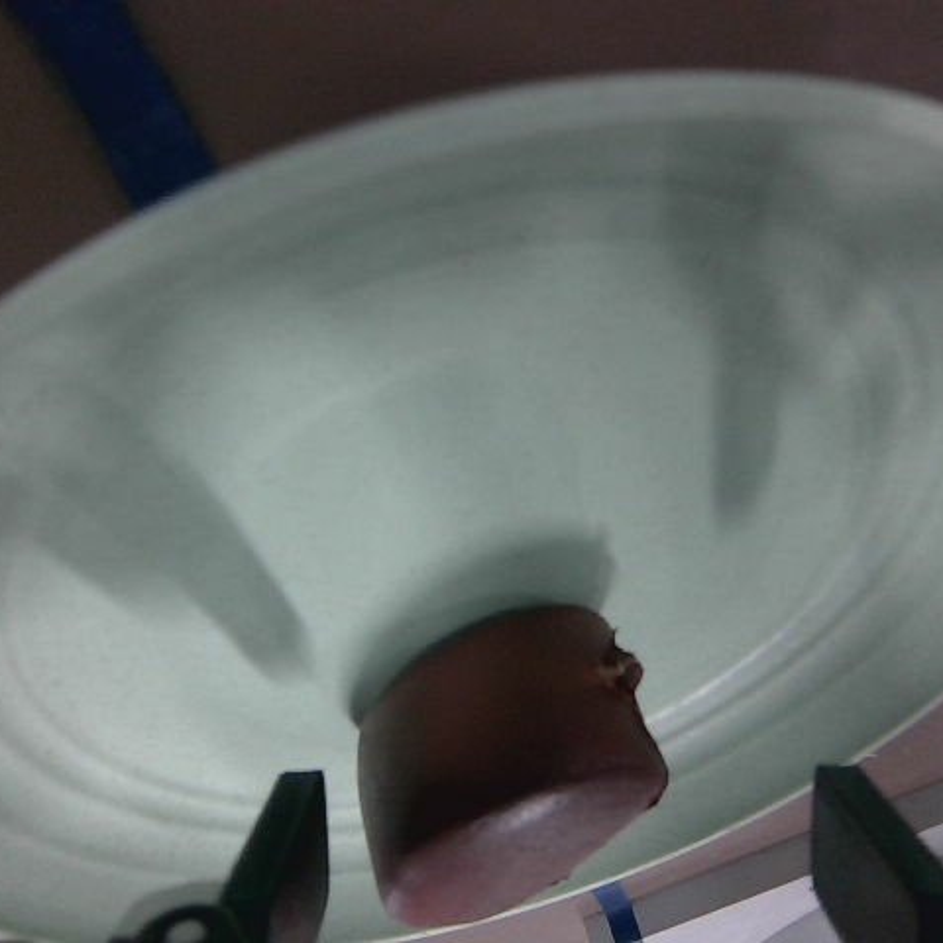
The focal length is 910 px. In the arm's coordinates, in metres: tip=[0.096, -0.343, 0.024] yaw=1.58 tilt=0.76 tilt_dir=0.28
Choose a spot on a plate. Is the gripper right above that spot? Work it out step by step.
Plate: at (727, 362)
Where the gripper would land: (564, 800)
Error right in the picture ≈ 0.030 m
Error up in the picture ≈ 0.072 m
Picture right, in the arm's axes = (cos(yaw), sin(yaw)) = (cos(1.58), sin(1.58)) = (-0.009, 1.000)
Picture up, in the arm's axes = (-sin(yaw), cos(yaw)) = (-1.000, -0.009)
Move = error right × picture right + error up × picture up = 0.030 × (-0.009, 1.000) + 0.072 × (-1.000, -0.009) = (-0.072, 0.029) m
New position = tip + move = (0.096, -0.343) + (-0.072, 0.029) = (0.024, -0.314) m
Length of the move = √((-0.072)² + 0.029²) = 0.078 m
Lined up (within 0.02 m)? 0.078 ≥ 0.02, so no
